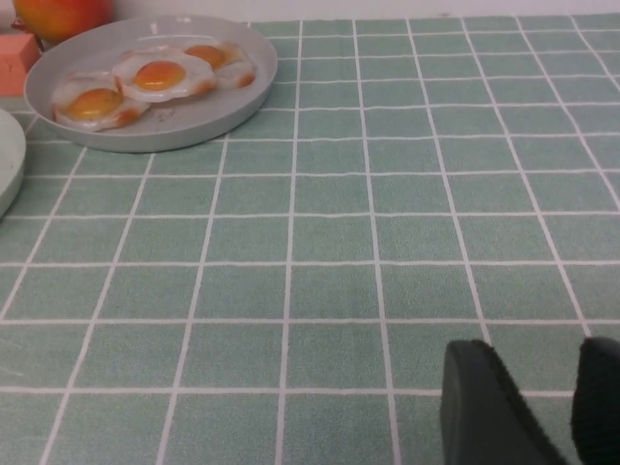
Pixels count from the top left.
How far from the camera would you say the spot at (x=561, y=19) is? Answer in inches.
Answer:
About 21.1 in from the camera.
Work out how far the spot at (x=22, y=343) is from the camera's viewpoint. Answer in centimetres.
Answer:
The depth is 28.1 cm.
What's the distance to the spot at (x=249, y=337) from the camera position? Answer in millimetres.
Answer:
It's roughly 282 mm from the lens.
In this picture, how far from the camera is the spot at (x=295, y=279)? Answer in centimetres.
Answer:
About 31.0 cm.
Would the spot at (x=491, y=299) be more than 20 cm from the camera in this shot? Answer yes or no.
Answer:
Yes
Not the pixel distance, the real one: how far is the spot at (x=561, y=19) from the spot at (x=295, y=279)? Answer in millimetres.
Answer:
Around 389 mm, point to point.
